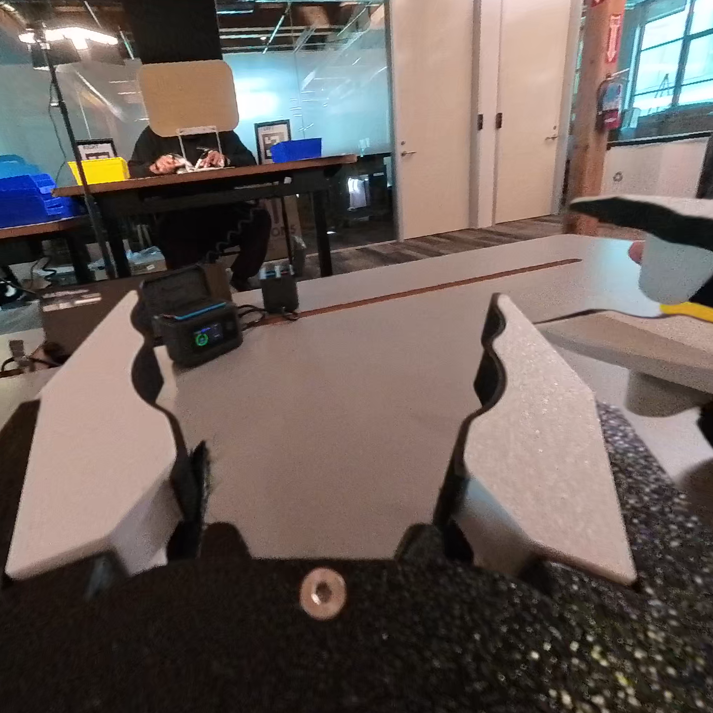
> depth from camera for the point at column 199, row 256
5.5 ft.
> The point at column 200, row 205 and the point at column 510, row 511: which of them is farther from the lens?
The point at column 200, row 205.
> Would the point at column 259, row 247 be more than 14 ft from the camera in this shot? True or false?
False.
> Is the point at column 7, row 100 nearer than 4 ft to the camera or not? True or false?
False.
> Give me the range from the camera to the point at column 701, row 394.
0.6 ft.
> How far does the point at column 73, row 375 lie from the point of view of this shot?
0.3 ft.
